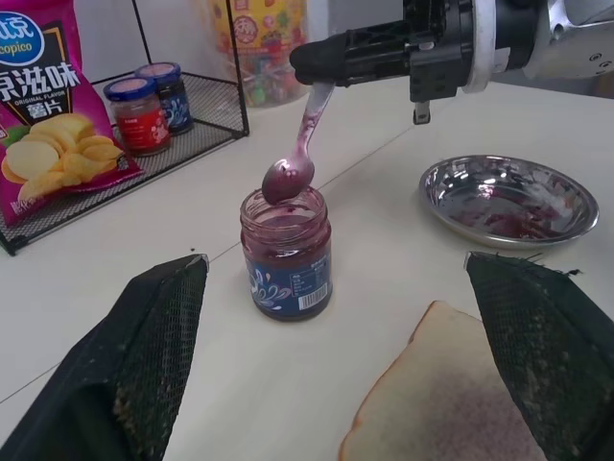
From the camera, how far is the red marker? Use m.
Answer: There isn't a red marker in this view.
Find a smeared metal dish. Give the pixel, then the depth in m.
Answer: <508, 199>, 0.344 m
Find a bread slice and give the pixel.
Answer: <436, 404>
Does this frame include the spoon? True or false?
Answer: true
